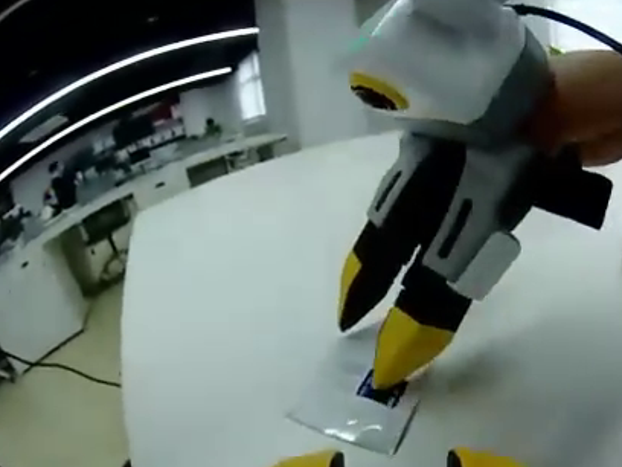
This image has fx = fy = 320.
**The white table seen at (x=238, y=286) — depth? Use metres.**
0.294 m

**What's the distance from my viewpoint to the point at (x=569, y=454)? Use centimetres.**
8.1 cm

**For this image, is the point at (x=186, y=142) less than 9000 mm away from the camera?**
yes

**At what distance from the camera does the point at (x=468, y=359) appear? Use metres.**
0.154 m

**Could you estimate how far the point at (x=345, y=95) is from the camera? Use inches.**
109.6 in

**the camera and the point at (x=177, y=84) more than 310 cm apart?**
yes

